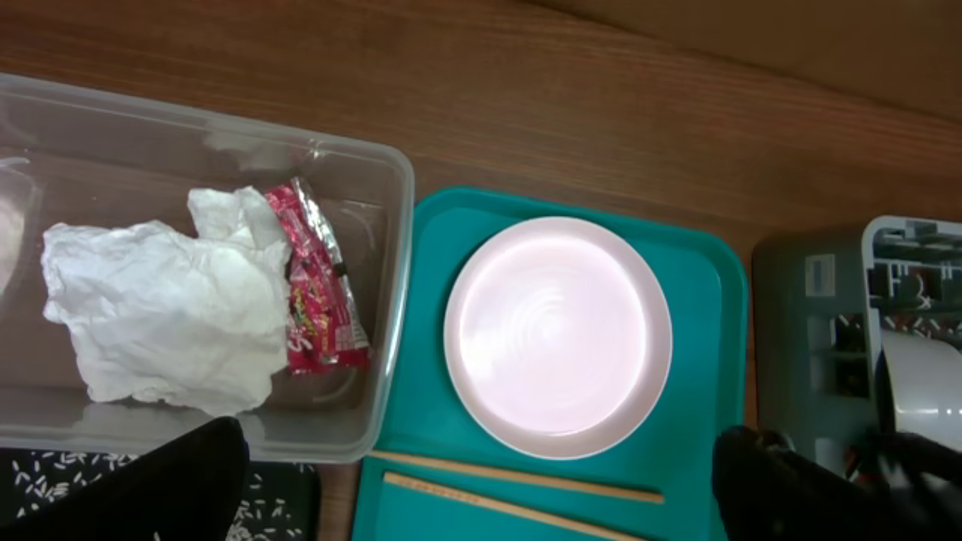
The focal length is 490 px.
[request] distance gripper fingertips→the crumpled napkin at pixel (x=151, y=307) (cm)?
[reply] 32.2 cm
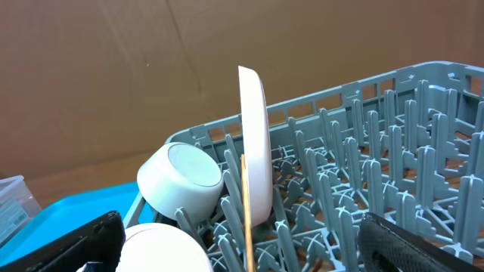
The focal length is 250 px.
[request] distance gripper fingertips→the bowl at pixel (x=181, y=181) (cm)?
[reply] 21.2 cm
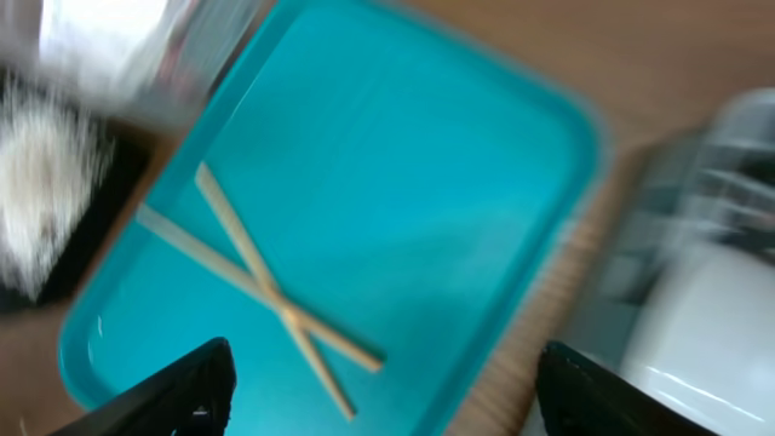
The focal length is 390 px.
[request] distance gripper fingertips→the chopsticks at pixel (x=260, y=285) (cm)?
[reply] 24.3 cm
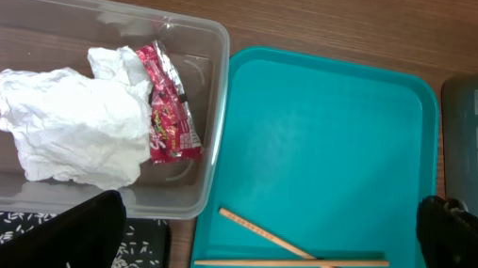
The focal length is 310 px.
[request] distance gripper fingertips→the crumpled napkin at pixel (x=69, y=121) (cm)?
[reply] 31.9 cm
